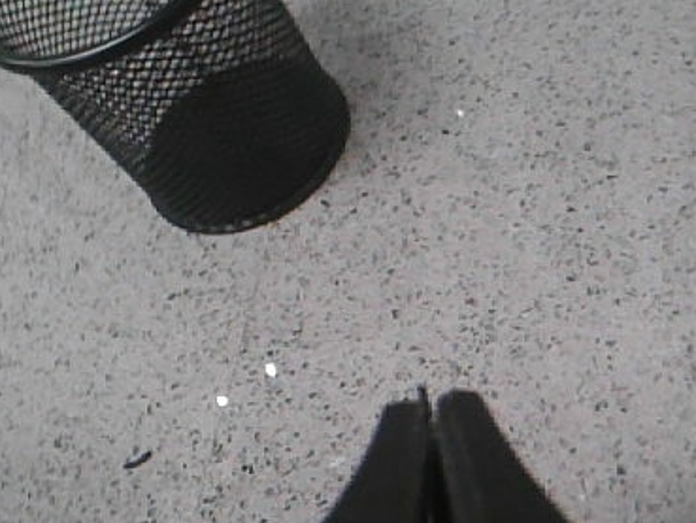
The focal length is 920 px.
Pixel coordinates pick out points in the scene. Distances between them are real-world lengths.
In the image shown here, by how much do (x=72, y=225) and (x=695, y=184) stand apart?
0.23 m

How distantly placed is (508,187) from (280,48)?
0.09 meters

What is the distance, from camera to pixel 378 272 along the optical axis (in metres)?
0.30

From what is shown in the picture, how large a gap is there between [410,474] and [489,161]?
0.22 metres

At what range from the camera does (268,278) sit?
314 millimetres

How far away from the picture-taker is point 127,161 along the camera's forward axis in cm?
30.4

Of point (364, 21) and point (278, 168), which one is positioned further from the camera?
point (364, 21)

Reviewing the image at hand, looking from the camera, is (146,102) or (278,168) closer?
(146,102)

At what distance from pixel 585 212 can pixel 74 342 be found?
0.18 m

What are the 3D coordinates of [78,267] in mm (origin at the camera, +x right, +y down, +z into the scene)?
(-97, 2, 346)

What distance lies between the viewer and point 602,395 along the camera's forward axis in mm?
252

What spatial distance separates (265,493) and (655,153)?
0.16 metres

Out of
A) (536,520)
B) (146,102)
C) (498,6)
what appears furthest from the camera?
(498,6)

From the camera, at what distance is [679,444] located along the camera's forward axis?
238mm

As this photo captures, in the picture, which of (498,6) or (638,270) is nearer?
(638,270)

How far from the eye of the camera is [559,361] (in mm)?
261

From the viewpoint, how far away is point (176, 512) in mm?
282

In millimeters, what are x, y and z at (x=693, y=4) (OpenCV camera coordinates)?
(120, -89, 308)

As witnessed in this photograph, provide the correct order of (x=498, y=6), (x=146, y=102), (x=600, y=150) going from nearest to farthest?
(x=146, y=102)
(x=600, y=150)
(x=498, y=6)

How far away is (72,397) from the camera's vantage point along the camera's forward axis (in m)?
0.32

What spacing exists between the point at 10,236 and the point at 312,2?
0.488 ft

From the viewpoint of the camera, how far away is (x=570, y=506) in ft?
0.79

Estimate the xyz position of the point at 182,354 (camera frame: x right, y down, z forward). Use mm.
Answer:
(-54, 30, 310)
